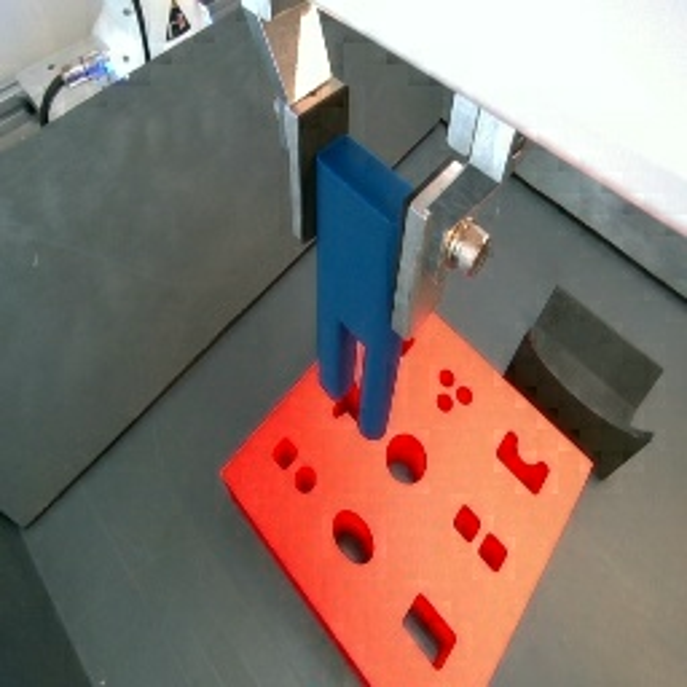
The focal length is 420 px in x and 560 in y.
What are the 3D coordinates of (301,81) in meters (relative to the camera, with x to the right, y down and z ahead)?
(-0.011, -0.063, 0.133)

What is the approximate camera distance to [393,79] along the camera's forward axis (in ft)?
1.787

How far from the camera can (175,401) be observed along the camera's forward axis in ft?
1.437

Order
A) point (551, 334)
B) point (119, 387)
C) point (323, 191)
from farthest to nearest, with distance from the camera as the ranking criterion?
point (551, 334), point (119, 387), point (323, 191)

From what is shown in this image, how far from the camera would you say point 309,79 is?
5.27 inches

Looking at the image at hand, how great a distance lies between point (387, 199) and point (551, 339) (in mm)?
414

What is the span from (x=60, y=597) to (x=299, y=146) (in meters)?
0.381

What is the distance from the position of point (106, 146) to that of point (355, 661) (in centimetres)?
39.6

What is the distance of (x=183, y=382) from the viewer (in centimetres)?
44.7

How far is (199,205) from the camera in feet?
1.446

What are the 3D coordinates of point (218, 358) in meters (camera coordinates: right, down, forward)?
(-0.128, 0.010, 0.461)

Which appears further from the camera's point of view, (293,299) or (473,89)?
(293,299)

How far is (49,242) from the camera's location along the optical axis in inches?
14.59

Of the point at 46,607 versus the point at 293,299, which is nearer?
the point at 46,607

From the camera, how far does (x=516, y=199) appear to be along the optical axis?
22.59 inches

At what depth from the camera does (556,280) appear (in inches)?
20.30

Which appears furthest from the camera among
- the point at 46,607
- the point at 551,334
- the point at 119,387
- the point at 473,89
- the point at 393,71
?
the point at 393,71

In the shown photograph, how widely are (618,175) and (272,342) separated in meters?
0.422

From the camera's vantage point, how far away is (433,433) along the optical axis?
1.229 feet

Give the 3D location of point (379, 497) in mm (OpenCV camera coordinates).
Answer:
(37, 94, 350)

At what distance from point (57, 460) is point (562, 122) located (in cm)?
44.3

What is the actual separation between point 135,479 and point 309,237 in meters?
0.330

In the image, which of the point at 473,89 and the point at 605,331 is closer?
the point at 473,89
